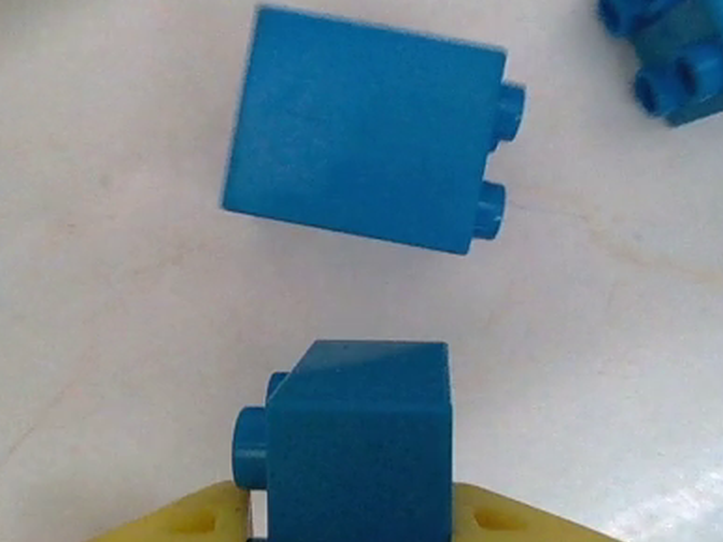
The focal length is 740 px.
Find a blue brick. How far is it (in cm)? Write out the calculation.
Pixel: (346, 449)
Edges: (269, 522), (451, 522)
Apparent size = 451 − 269 = 182 px
Real size ≈ 1.9 cm
Distance = focal length × real size / apparent size = 740 × 1.9 / 182 = 7.7 cm
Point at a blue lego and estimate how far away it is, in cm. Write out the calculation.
Pixel: (367, 133)
Edges: (240, 107), (488, 153)
Apparent size = √((488 − 240)² + (153 − 107)²) = 252 px
Real size ≈ 3.8 cm
Distance = focal length × real size / apparent size = 740 × 3.8 / 252 = 11.2 cm
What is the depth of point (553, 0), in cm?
14.0
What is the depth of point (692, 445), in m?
0.141
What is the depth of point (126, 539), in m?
0.077
